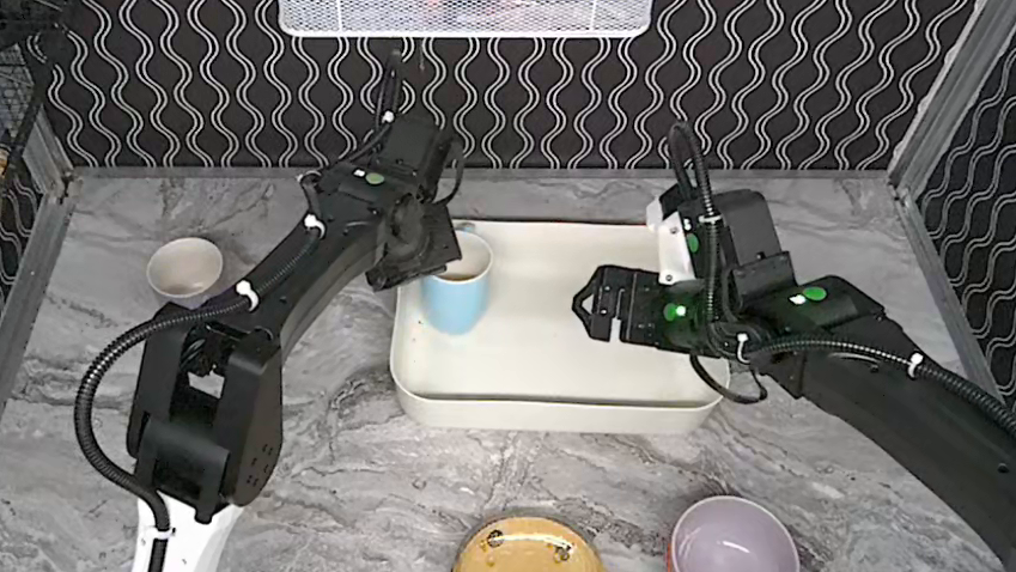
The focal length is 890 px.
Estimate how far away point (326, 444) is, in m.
0.975
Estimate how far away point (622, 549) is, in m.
0.901
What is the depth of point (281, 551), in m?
0.896
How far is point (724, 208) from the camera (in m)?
0.654
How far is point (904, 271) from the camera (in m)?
1.123
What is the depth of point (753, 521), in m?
0.838
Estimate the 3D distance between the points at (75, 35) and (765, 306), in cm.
89.0
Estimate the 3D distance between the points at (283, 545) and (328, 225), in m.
0.380
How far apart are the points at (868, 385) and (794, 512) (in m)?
0.426
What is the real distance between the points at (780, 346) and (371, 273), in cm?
44.2
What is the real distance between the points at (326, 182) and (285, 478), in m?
0.363
